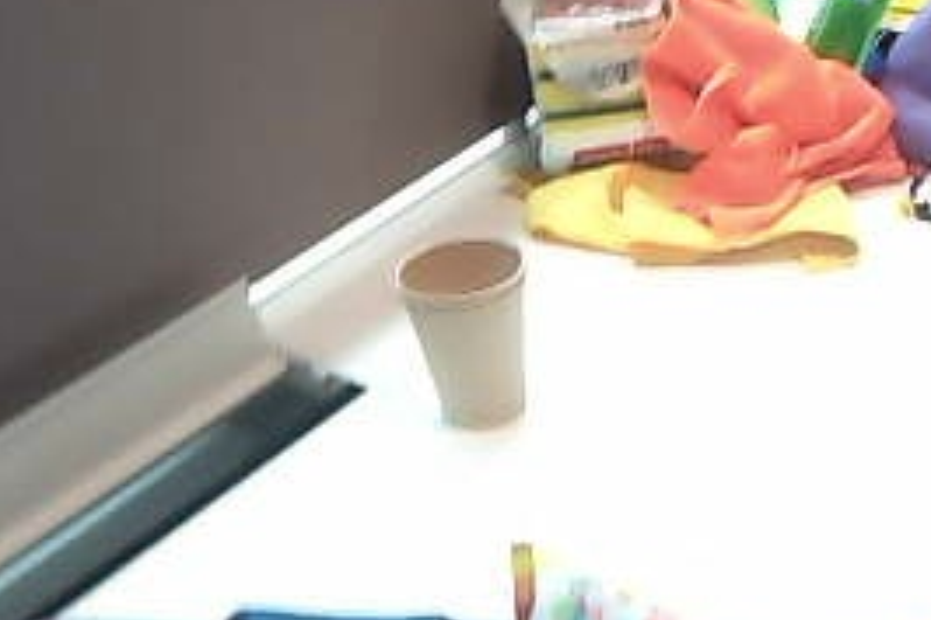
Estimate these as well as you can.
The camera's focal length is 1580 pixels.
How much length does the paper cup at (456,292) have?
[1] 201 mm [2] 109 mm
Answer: 2
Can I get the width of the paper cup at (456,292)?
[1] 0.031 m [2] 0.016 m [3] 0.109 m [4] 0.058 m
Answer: 4
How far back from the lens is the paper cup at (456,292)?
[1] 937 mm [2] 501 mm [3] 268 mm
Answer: 1
